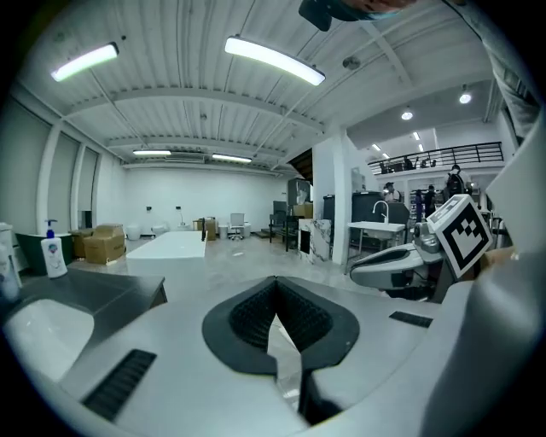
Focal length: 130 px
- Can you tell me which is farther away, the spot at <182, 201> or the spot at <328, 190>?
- the spot at <182, 201>
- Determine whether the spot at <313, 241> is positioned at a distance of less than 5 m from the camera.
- yes
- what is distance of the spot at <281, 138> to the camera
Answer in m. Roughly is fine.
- approximately 3.2 m
